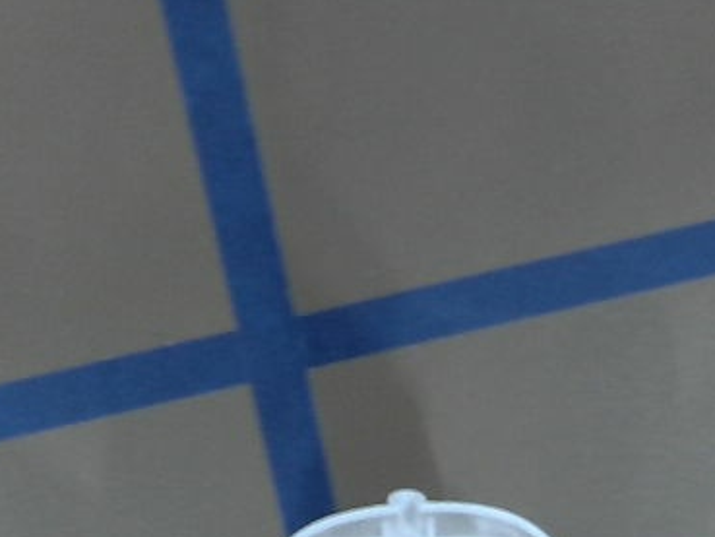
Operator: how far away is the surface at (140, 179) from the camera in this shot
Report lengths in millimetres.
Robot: Looks like 155 millimetres.
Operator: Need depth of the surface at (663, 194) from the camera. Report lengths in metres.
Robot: I'd estimate 0.163 metres.
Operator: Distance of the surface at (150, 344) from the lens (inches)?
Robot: Depth: 6.4 inches.
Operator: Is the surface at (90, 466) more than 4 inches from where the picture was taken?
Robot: yes
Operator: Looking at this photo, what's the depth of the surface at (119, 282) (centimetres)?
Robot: Around 15.9 centimetres.
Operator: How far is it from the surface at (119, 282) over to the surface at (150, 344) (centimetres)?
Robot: roughly 1.3 centimetres
